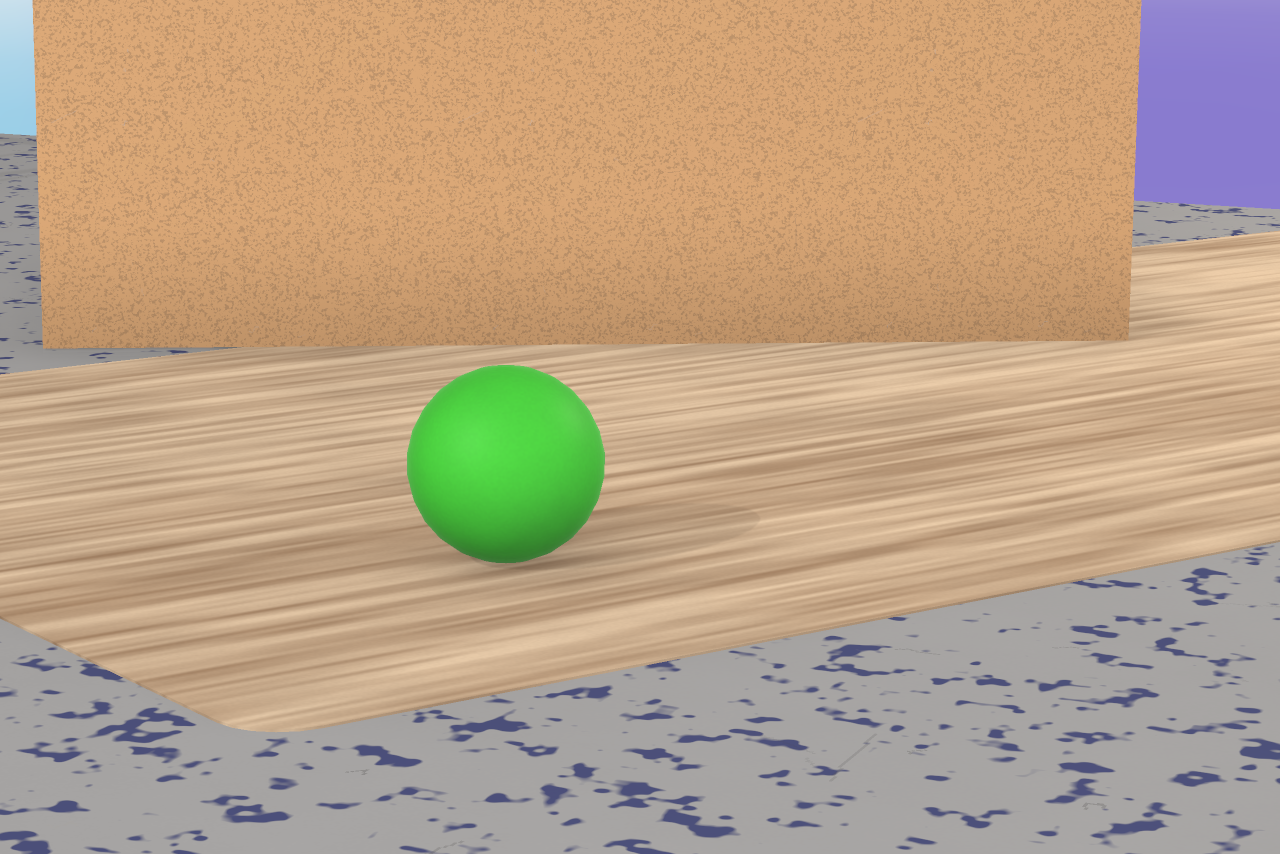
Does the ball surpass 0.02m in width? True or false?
true
